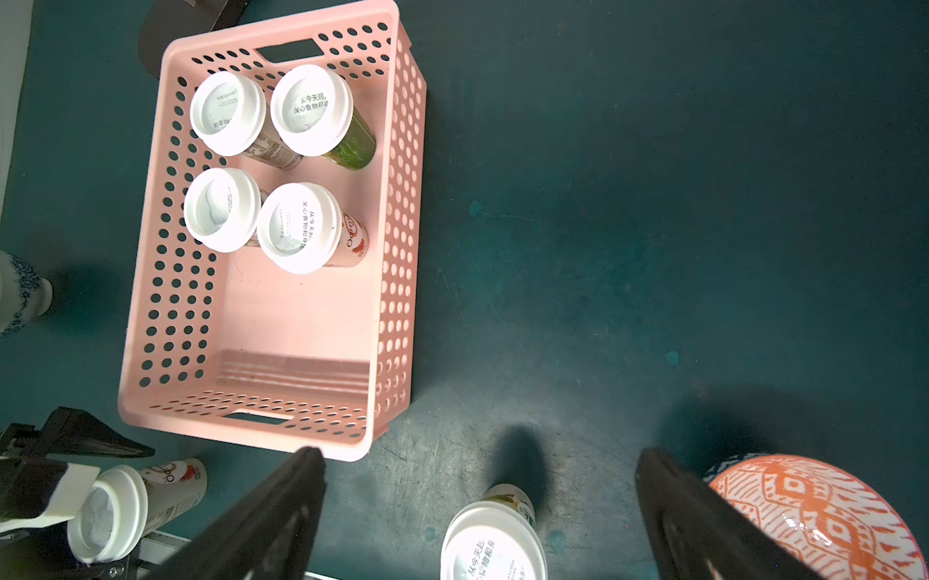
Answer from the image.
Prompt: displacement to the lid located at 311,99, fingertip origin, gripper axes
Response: left by 14.9cm / up by 9.5cm / forward by 26.6cm

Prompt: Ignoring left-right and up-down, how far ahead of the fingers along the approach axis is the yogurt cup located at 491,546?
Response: around 5.4cm

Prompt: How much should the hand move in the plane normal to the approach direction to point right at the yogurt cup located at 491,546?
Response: right by 1.0cm / down by 14.7cm

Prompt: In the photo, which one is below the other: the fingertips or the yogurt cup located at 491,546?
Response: the yogurt cup located at 491,546

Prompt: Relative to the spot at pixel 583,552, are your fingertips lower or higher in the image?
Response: higher

